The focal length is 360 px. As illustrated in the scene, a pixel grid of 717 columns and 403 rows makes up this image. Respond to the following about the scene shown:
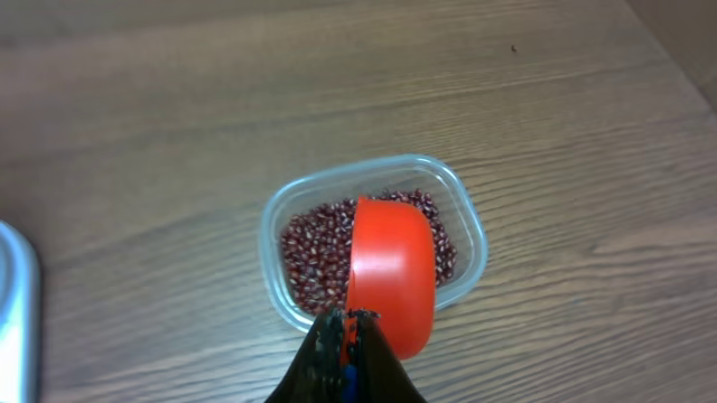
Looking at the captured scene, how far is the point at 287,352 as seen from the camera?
0.291 meters

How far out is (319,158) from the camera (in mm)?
368

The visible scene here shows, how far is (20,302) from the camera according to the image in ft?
0.884

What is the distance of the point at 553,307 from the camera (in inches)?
12.75

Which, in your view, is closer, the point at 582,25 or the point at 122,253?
the point at 122,253

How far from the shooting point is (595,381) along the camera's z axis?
0.986 feet

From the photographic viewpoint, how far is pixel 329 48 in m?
0.432

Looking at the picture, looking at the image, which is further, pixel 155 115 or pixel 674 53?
pixel 674 53

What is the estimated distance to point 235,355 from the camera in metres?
0.287

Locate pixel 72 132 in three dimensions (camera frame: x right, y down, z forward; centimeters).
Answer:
(-28.1, -6.6, 35.7)

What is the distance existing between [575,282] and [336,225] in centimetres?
23.0

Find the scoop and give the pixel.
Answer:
[392, 274]

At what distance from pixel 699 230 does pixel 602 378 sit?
7.88 inches

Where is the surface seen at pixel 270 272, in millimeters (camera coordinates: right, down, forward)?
(-57, 49, 244)

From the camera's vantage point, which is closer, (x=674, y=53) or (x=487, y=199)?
(x=487, y=199)

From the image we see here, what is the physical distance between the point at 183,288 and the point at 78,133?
198 millimetres

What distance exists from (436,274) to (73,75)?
0.426 metres

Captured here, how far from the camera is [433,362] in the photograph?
29.7 centimetres
